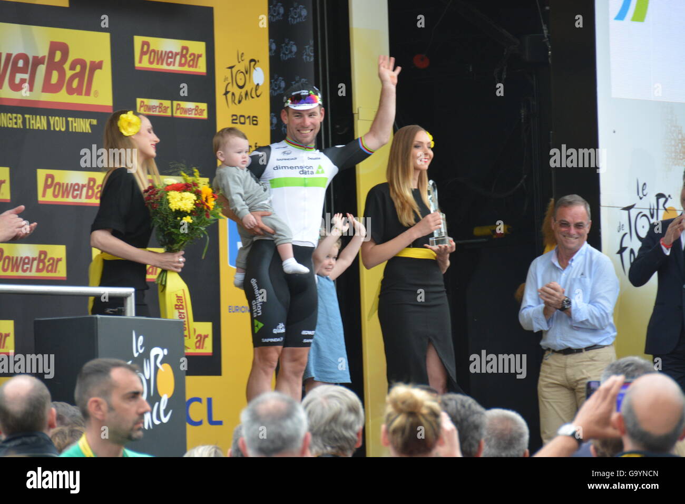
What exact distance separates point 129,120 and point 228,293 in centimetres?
370

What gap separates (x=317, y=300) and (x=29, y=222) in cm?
235

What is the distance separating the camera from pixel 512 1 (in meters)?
18.5

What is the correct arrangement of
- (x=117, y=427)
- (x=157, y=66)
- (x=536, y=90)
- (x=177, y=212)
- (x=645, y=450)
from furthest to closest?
1. (x=536, y=90)
2. (x=157, y=66)
3. (x=177, y=212)
4. (x=117, y=427)
5. (x=645, y=450)

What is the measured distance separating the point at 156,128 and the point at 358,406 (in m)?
7.58

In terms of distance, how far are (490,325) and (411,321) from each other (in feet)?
24.3

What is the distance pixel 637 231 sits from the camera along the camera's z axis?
14.3 meters

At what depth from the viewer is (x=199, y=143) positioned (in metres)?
14.5

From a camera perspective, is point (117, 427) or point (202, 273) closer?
point (117, 427)

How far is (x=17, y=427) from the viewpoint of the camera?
6645mm

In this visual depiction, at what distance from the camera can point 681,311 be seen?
1245 cm

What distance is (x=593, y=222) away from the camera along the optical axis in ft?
46.0

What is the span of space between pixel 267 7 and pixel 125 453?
27.1 ft

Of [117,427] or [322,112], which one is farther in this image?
[322,112]

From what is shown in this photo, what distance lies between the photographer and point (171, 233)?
10.8 meters

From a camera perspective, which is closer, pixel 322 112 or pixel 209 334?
pixel 322 112

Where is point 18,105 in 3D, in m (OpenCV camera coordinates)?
(-2.07, -0.93, 13.25)

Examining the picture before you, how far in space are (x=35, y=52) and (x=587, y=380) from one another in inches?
165

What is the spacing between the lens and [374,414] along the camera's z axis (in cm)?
1490

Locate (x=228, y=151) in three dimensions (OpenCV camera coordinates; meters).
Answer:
(-0.61, -0.53, 11.04)

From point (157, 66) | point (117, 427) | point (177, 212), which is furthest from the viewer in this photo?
point (157, 66)

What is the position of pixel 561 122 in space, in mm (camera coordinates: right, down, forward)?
(1500, -890, 14211)
